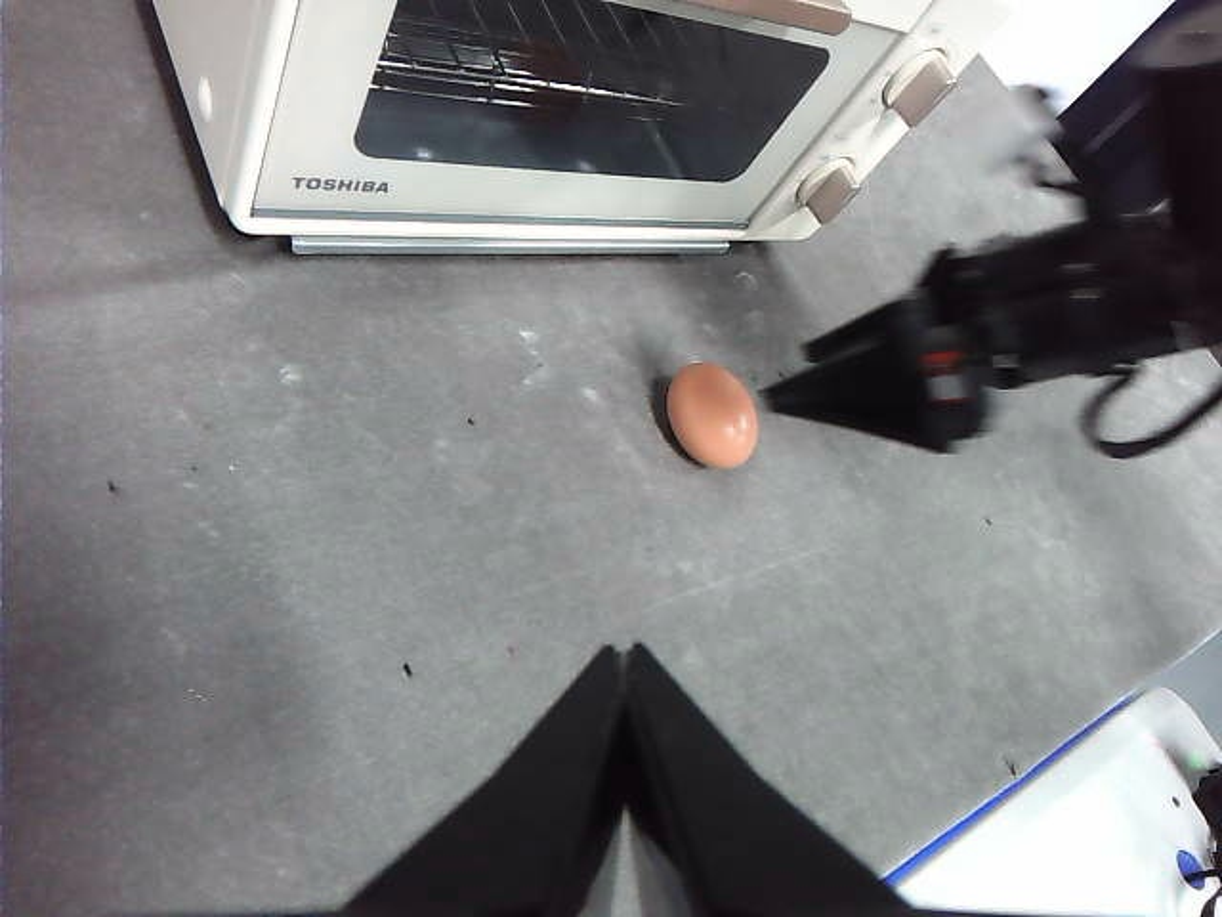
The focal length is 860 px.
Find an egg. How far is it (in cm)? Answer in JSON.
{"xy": [711, 413], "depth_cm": 45.0}
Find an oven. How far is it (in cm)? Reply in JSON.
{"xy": [289, 115], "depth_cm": 32.5}
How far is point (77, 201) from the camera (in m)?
0.364
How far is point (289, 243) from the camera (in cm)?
40.6
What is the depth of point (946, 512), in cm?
54.4
